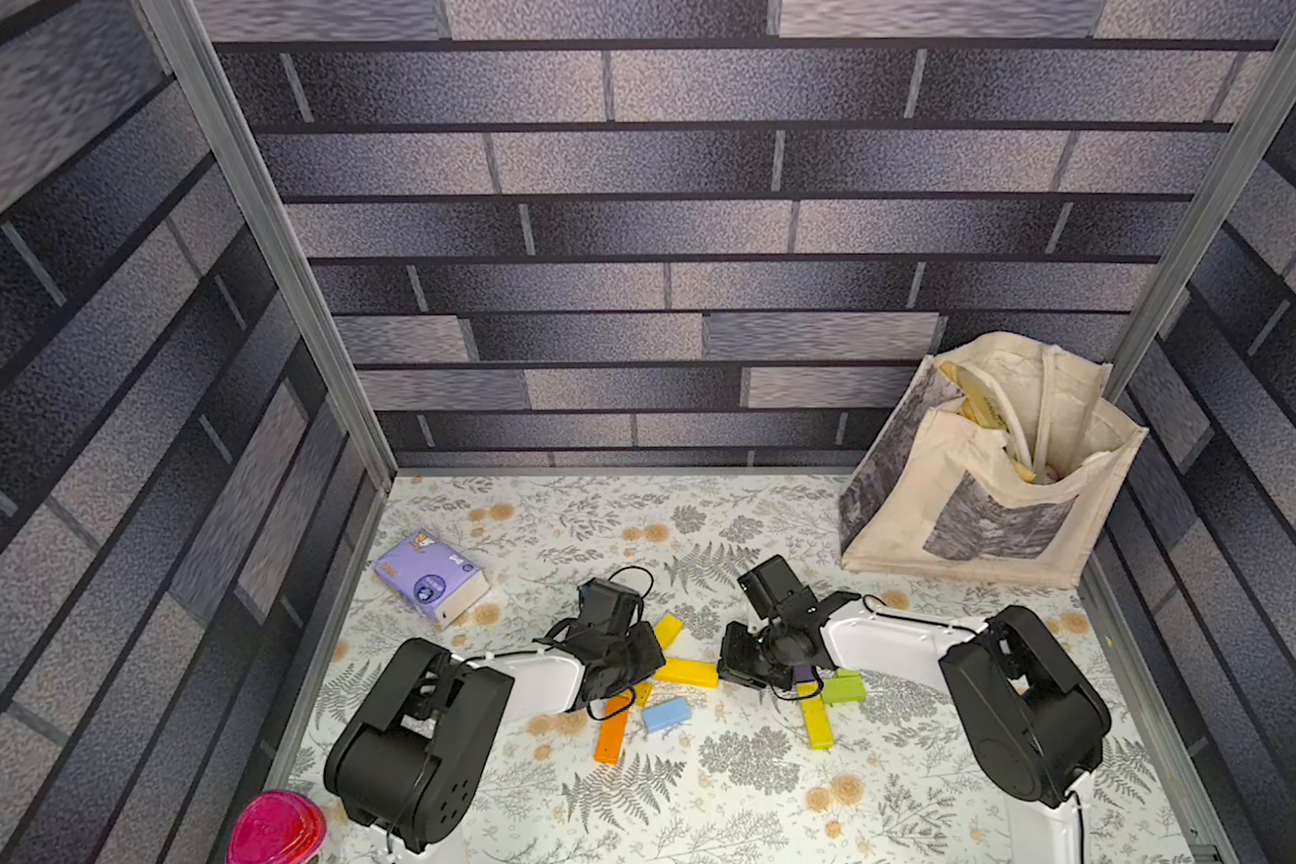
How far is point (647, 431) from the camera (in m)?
1.22
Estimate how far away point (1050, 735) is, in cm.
56.3
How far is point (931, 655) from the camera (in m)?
0.59
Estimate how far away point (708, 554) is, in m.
1.12
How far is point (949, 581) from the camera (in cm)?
109.3
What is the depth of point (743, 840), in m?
0.85
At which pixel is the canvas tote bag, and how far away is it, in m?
(987, 457), 0.889 m
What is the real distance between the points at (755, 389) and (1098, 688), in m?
0.66
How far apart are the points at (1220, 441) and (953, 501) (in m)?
0.33
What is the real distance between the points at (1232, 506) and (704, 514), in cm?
71.7
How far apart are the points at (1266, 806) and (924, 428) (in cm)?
59.4
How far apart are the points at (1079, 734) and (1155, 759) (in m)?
0.53
